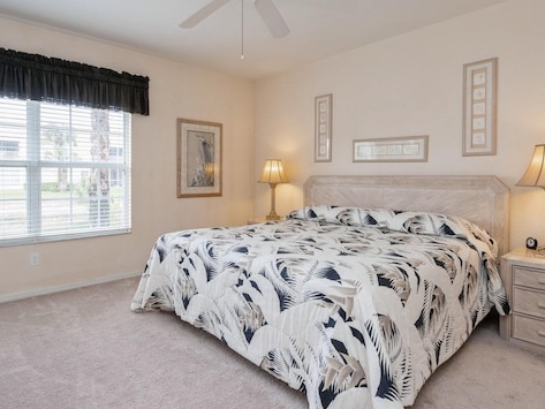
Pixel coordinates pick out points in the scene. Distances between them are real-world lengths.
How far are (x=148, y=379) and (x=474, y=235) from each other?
2497 mm

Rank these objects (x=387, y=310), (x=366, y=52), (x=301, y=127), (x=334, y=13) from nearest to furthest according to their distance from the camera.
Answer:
(x=387, y=310)
(x=334, y=13)
(x=366, y=52)
(x=301, y=127)

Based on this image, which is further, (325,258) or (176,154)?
(176,154)

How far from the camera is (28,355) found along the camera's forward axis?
2.27 metres

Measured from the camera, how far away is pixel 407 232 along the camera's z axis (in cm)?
306

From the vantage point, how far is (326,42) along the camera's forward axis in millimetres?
3751

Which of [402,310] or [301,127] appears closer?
[402,310]

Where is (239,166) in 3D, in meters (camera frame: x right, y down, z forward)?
(-0.49, -0.56, 5.11)

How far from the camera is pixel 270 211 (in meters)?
5.03

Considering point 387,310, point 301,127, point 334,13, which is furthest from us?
point 301,127

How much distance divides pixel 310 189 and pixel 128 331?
103 inches

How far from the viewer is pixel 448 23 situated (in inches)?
130

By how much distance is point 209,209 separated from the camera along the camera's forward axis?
188 inches

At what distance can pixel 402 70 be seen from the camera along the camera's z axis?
3.62 metres

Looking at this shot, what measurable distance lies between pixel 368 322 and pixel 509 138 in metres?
2.33

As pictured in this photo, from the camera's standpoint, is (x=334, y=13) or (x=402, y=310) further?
(x=334, y=13)

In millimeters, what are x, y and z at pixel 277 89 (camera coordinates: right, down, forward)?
(56, -1605, 4893)

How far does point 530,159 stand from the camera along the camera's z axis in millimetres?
2951

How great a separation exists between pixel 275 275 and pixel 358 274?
0.47m

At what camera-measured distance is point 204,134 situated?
15.2 feet

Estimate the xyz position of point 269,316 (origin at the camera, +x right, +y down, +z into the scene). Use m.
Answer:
(-0.02, 0.63, 2.06)

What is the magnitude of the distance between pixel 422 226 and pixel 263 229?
1.32m

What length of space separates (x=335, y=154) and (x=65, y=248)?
3.12 metres
